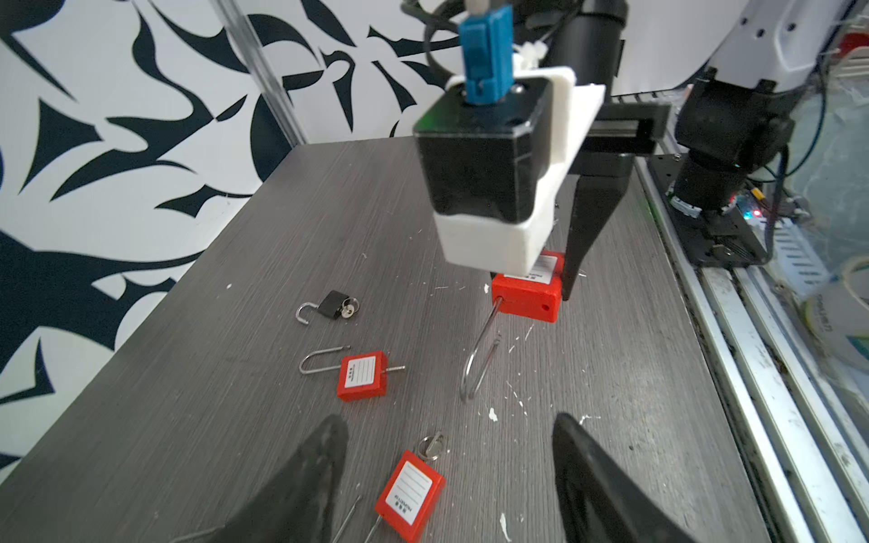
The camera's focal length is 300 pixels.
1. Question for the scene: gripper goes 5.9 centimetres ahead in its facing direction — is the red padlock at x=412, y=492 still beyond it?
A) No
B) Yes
B) Yes
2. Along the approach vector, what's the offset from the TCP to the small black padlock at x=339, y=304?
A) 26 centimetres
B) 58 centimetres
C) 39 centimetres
A) 26 centimetres
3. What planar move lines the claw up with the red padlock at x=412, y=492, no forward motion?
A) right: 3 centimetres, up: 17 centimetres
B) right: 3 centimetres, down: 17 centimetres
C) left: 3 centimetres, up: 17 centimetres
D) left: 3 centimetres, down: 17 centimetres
D) left: 3 centimetres, down: 17 centimetres
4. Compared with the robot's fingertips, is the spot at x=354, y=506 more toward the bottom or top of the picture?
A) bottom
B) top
A) bottom
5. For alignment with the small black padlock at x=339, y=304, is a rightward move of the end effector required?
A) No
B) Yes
A) No
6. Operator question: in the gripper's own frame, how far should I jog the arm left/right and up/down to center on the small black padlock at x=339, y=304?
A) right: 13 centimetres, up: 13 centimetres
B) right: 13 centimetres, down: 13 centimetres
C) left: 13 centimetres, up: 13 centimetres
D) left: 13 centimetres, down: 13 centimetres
D) left: 13 centimetres, down: 13 centimetres
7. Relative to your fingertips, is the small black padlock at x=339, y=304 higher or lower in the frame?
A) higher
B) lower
A) higher
